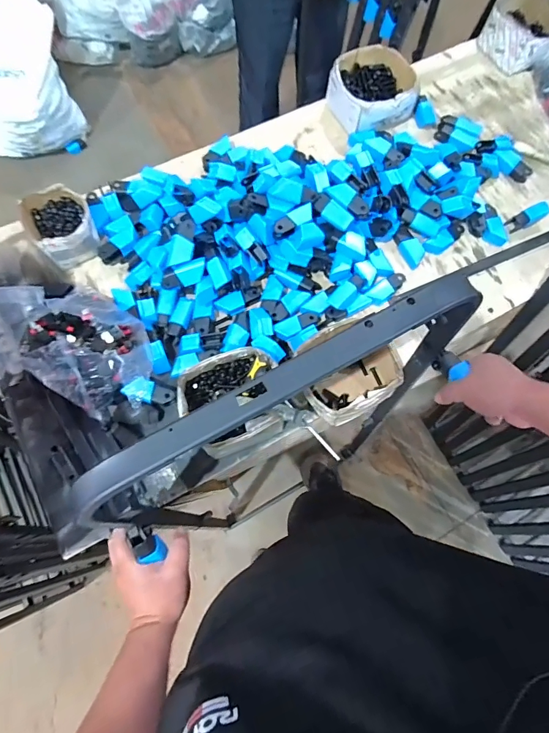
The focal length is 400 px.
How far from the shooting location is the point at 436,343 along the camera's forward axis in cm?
55.7

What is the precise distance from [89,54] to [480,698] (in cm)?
272.7

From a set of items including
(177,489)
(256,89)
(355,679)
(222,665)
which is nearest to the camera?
(355,679)

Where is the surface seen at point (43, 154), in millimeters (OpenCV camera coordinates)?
(-1031, -947, 1774)

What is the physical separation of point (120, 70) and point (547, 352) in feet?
7.96

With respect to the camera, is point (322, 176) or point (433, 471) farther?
point (433, 471)

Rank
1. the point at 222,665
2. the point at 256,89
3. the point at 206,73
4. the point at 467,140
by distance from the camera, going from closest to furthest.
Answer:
the point at 222,665 → the point at 467,140 → the point at 256,89 → the point at 206,73

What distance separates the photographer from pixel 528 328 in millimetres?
763

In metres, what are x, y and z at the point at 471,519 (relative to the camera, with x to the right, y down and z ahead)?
(0.644, 0.499, 1.323)

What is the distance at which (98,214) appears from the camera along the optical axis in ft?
2.51

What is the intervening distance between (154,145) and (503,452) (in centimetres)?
195.4

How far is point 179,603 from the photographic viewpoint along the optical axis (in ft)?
1.62

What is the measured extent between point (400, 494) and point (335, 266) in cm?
95.1

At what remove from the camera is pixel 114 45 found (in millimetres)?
2008

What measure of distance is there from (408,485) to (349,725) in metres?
1.23

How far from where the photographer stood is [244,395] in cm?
37.2

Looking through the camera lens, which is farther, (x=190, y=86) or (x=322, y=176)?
(x=190, y=86)

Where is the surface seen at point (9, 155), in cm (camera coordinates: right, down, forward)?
(-115.4, -91.5, 172.8)

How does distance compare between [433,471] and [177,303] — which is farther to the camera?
[433,471]

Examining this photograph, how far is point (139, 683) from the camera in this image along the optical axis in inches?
16.84

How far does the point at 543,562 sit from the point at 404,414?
557mm

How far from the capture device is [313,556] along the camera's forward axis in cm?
40.0

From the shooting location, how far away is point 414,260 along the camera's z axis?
757 millimetres
